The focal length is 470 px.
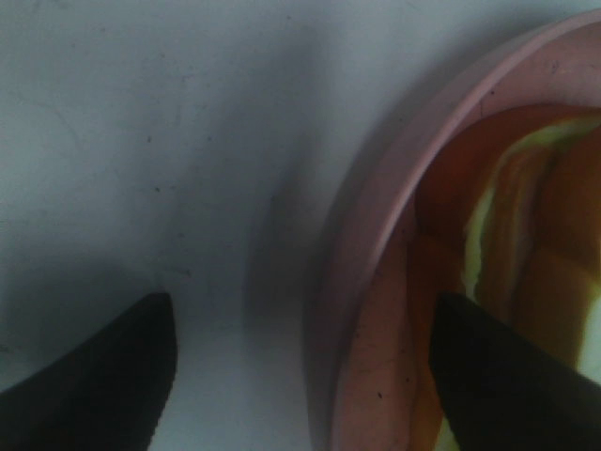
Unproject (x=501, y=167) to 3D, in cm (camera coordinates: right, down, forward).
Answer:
(5.4, -1.1, 12.7)

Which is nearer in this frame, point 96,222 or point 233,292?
point 96,222

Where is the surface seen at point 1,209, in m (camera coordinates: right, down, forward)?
(-0.065, 0.001, 0.103)

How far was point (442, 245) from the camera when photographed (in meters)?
0.13

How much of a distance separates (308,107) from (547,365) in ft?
0.28

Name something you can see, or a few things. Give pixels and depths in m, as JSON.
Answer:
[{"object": "sandwich", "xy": [526, 235], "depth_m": 0.125}]

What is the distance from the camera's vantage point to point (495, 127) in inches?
5.29

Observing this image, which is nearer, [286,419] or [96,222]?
[96,222]

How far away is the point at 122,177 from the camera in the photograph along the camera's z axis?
11.3cm

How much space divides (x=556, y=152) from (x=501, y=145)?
0.02m

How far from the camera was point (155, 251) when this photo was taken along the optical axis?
120 millimetres

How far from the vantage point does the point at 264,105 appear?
125 mm

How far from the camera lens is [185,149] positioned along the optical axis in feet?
0.39

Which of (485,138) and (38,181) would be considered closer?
(38,181)

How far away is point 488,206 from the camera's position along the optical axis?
12.7cm

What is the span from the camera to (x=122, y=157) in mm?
112

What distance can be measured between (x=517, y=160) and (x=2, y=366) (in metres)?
0.14

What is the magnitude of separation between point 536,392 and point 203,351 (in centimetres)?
8.7
